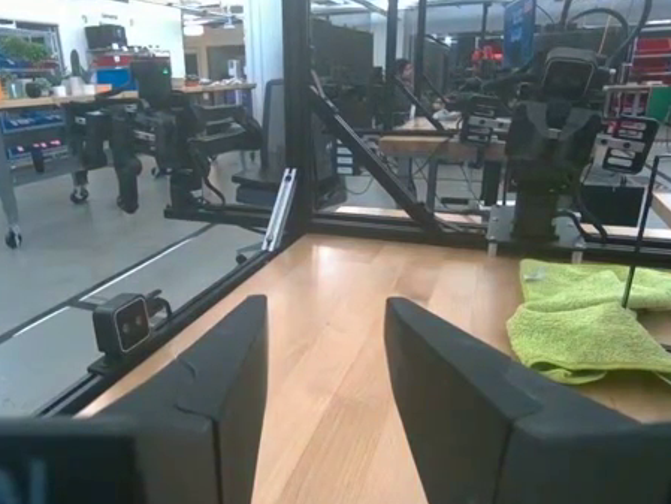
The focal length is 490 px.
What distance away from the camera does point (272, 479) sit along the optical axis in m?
0.357

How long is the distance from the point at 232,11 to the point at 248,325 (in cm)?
559.1

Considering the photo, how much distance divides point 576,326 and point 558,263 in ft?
0.835

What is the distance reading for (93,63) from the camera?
4.463 m

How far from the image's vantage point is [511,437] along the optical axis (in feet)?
0.209

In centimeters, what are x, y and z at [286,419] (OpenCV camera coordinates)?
(-4.4, 14.5, 42.0)

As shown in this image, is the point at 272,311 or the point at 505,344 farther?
the point at 272,311

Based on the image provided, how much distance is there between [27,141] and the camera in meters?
3.724

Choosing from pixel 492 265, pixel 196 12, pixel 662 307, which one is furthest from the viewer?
pixel 196 12

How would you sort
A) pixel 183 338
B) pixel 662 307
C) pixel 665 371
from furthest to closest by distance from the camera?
pixel 662 307 > pixel 183 338 > pixel 665 371

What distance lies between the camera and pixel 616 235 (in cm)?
79.1

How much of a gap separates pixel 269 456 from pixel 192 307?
0.769 ft

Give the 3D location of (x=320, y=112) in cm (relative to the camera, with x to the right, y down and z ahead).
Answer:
(-2.7, -22.9, 80.5)

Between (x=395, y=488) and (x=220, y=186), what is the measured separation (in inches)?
30.03

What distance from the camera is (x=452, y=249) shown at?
2.610ft

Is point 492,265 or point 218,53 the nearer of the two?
point 492,265

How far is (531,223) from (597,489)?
0.747 metres

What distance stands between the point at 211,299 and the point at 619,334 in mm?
421

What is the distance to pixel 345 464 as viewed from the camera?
37.3 cm

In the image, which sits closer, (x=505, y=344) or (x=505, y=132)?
(x=505, y=344)

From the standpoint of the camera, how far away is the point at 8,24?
14.012 feet

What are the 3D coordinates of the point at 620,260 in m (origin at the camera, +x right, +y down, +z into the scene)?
(0.404, 0.013, 0.745)

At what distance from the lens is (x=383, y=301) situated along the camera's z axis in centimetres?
62.1
